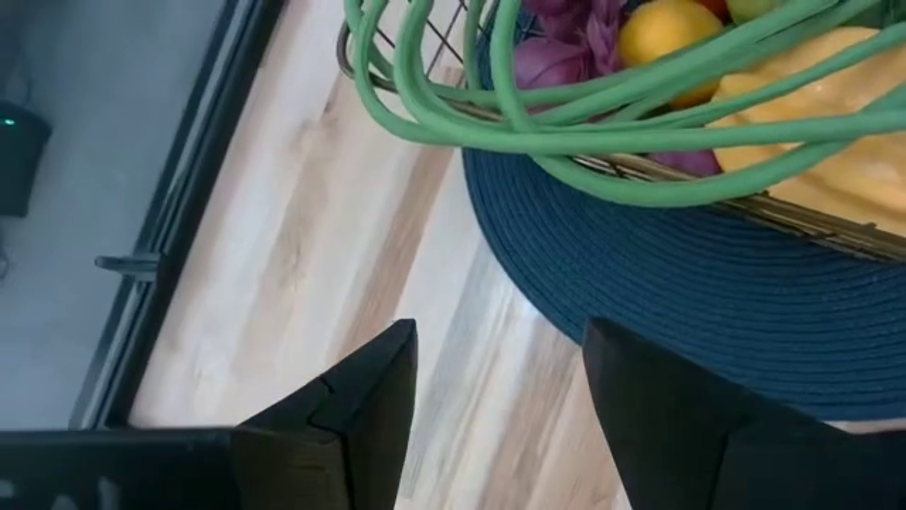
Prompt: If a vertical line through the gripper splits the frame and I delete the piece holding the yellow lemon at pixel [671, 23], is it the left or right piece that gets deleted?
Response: right

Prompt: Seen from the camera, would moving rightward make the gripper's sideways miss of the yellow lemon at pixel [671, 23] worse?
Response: no

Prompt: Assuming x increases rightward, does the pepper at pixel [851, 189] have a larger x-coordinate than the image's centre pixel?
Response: yes

